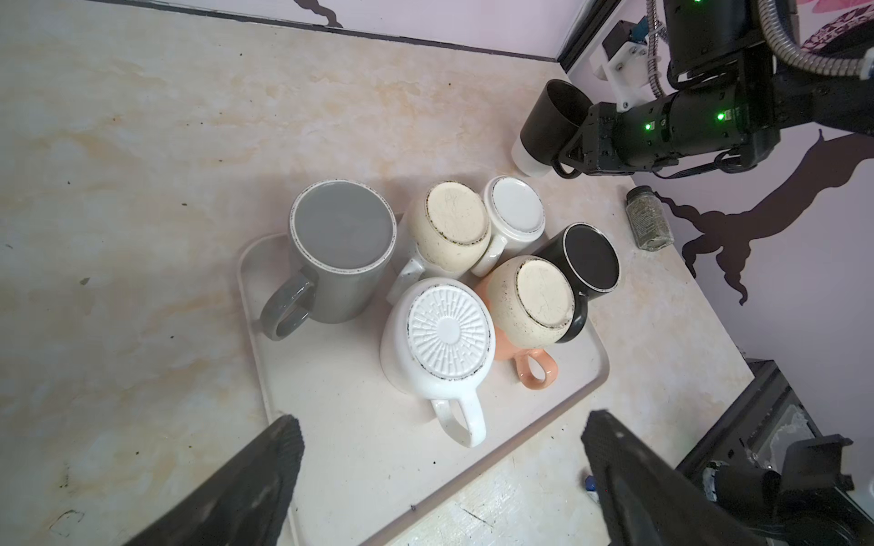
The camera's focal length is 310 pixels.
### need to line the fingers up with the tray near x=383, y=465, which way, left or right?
left

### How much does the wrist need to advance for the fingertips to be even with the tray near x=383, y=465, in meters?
0.104 m

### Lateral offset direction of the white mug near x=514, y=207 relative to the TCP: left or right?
right

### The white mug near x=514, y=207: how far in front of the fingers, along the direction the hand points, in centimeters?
26.7 cm

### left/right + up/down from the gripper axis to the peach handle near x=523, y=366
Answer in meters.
right 0.094 m, down 0.164 m

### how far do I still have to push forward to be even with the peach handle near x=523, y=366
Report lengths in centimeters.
19.2 cm

